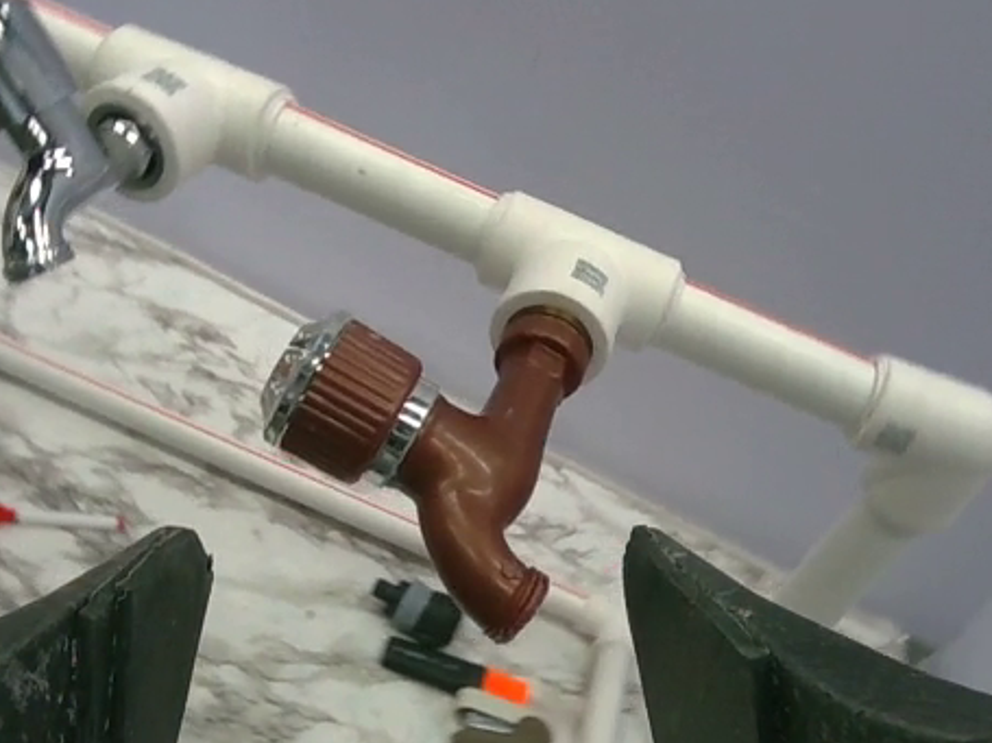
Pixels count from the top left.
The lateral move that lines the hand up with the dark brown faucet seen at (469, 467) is 0.5 in to the right.
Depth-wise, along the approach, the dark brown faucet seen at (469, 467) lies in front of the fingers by 1.8 in.
